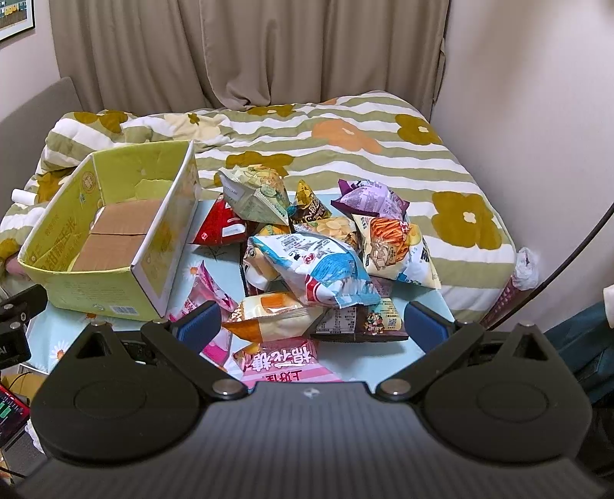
Compared with the spot at pixel (171, 249), is the spot at pixel (535, 181) closer to the camera? -> no
Quick one: depth of the spot at pixel (187, 128), in cm? Leave out the unit. -> 105.4
How far away does the spot at pixel (141, 337) sit from the point where this was shot, in cm? Leave out the unit. -> 8.0
which one closer to camera, the spot at pixel (324, 159) or the spot at pixel (283, 256)? -> spot at pixel (283, 256)
How far does the camera sit from the spot at pixel (536, 184), in cm? Leave out the unit. -> 76.8
Distance between the spot at pixel (141, 337) and the spot at pixel (536, 184) please
Answer in cm. Leave out the unit. -> 111.9
Now find how far the spot at pixel (171, 249) is from the spot at pixel (187, 128). Answer in cm. Leave out the unit. -> 86.2
